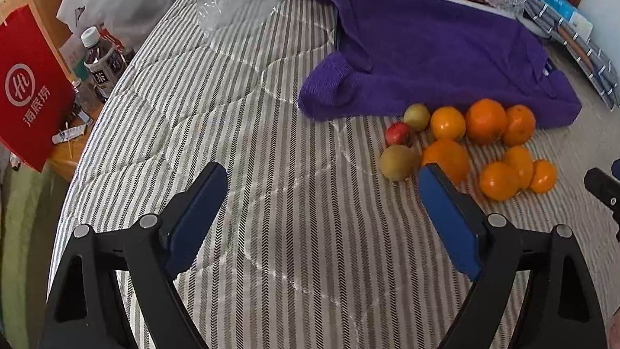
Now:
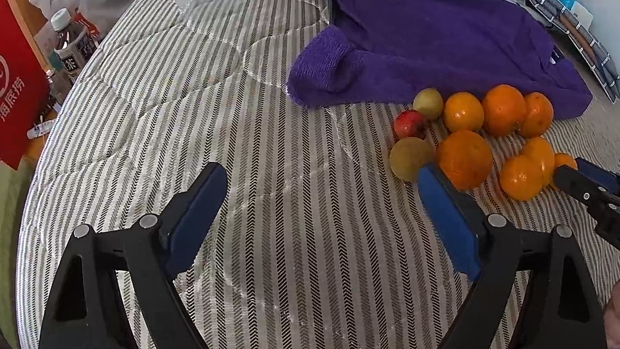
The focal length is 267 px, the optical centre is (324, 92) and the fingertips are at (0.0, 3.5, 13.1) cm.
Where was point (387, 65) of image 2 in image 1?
[384, 84]
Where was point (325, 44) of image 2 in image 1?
[328, 68]
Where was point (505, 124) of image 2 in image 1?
[486, 134]
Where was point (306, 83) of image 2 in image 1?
[312, 100]
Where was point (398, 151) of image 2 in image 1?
[387, 156]
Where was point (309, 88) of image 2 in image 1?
[315, 104]
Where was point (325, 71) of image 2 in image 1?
[328, 90]
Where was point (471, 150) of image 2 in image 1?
[451, 156]
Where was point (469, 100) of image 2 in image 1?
[453, 113]
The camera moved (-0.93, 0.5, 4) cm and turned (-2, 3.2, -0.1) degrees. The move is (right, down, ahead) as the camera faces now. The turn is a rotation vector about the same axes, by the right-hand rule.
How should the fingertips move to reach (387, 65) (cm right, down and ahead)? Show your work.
Same point in image 1: (384, 84)
Lens distortion: too large to triangulate
Depth by eye ≈ 18.1 cm
Right of the camera = (x - centre x) * depth / focal length = (387 - 324) * 18.1 / 267 = 4.3 cm
Down from the camera = (y - centre y) * depth / focal length = (65 - 92) * 18.1 / 267 = -1.8 cm
From the fingertips = (right, down, depth) - fingertips = (4.3, -1.8, 18.1) - (0.0, 3.5, 13.1) = (4.3, -5.3, 5.0) cm
If I closed now, would that point be between the fingertips? no
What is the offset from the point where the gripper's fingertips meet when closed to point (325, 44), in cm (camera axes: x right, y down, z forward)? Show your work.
Same point in image 1: (328, 68)
Lens distortion: small
Corrected for the turn = (328, 68) rotated by (2, -3.2, 0.1) degrees = (313, 59)
Shift in y = 59 - 44 = 15 px
Pixels from centre = 59 - 92 = -33 px
Depth = (focal length * move down - pixels from centre * move ahead) / shift = (267 * 0.5 - (-33) * 4) / 15 = (133.5 - (-132)) / 15 = 265.5 / 15 = 17.7 cm
Right of the camera = (x - centre x) * depth / focal length = (325 - 324) * 17.7 / 267 = 0.1 cm
Down from the camera = (y - centre y) * depth / focal length = (44 - 92) * 17.7 / 267 = -3.2 cm
From the fingertips = (right, down, depth) - fingertips = (0.1, -3.2, 17.7) - (0.0, 3.5, 13.1) = (0.1, -6.7, 4.6) cm
If I closed now, would that point be between the fingertips? no
